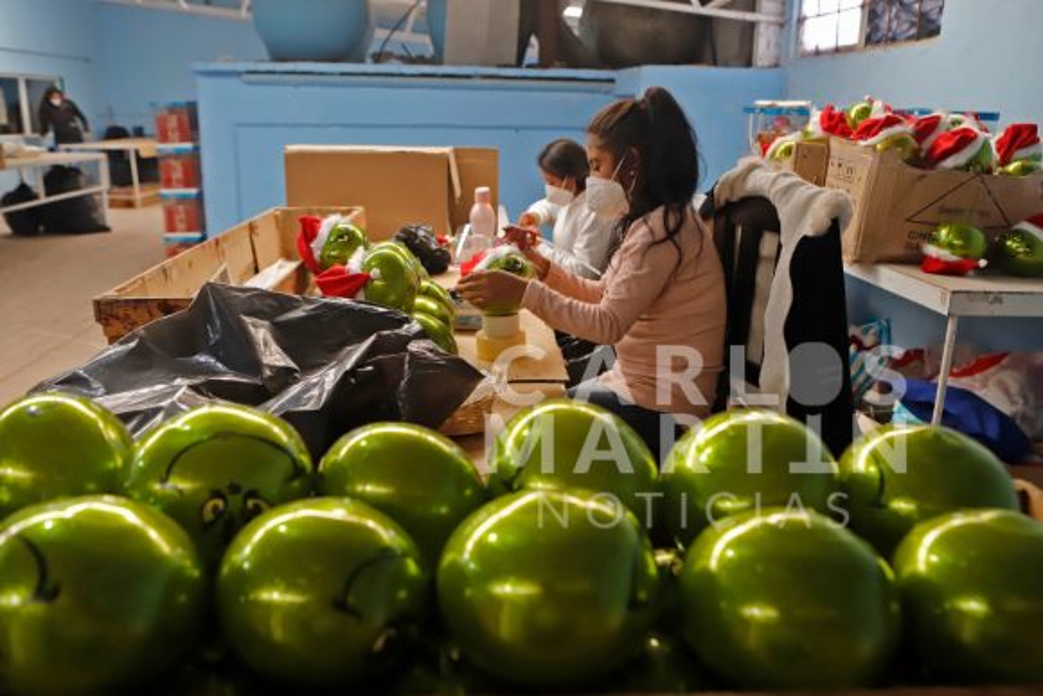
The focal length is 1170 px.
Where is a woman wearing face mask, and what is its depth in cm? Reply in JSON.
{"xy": [641, 272], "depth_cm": 227.8}
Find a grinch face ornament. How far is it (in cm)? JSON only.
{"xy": [220, 472], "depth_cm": 107.3}
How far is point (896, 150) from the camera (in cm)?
291.0
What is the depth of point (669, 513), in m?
1.155
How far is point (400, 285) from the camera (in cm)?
219.4
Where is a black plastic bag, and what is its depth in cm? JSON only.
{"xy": [279, 365], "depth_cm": 165.2}
